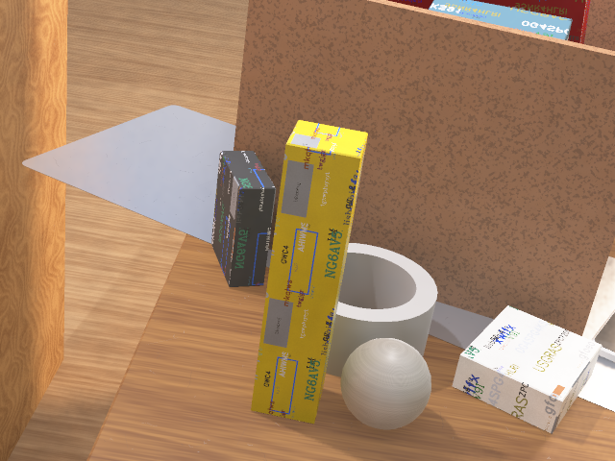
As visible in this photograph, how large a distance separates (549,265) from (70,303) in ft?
4.325

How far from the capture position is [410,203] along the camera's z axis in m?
0.693

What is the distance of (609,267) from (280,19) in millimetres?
374

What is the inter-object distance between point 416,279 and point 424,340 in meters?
0.044

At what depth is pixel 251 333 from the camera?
64.6 cm

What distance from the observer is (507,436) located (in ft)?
1.913

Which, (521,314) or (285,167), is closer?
(285,167)

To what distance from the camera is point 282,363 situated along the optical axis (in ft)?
1.807

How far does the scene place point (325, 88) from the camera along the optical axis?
682mm

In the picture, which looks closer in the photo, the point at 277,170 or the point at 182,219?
the point at 277,170

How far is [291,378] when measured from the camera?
0.555 meters

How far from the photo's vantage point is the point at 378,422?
21.63 inches

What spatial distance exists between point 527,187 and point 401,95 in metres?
0.113

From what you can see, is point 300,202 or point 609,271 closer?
point 300,202

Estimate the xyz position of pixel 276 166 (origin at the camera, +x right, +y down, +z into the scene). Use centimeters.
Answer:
(-2.5, -5.1, 72.4)

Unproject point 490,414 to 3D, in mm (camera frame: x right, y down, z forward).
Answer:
(121, 122, 601)

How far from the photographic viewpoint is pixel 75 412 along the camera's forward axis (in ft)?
5.018
